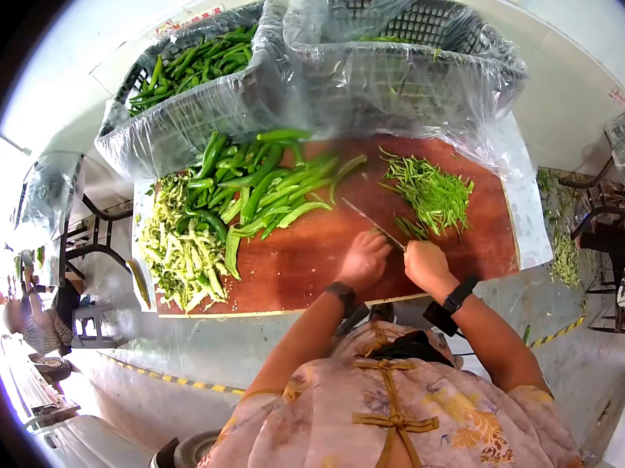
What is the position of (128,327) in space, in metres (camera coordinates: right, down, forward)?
(-1.314, 0.606, 1.202)

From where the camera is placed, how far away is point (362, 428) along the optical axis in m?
0.149

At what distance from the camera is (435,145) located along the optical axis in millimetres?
530

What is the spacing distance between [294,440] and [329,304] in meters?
0.248

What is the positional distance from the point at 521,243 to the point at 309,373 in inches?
24.70

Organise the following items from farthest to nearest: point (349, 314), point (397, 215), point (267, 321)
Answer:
point (267, 321)
point (397, 215)
point (349, 314)

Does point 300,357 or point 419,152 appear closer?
point 300,357

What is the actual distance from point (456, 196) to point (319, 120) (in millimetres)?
359

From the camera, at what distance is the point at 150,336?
1.239 m

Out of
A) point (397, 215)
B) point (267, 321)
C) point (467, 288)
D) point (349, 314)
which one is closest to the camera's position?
point (467, 288)

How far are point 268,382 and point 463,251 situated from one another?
48.0cm

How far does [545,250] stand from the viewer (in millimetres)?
447

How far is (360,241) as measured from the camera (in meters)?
0.477

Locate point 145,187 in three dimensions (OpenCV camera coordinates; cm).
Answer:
(-52.3, -14.9, 60.4)

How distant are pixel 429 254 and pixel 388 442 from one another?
1.020ft

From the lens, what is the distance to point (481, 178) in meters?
0.504

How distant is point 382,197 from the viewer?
0.519 meters

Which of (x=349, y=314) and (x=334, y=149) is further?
(x=334, y=149)

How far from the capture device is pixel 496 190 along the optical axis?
49.3cm

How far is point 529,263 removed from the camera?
0.455 meters

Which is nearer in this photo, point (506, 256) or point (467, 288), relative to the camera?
point (467, 288)

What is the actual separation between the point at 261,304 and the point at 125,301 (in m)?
1.333

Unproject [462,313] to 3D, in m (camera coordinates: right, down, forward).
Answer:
(0.223, 0.120, 0.296)
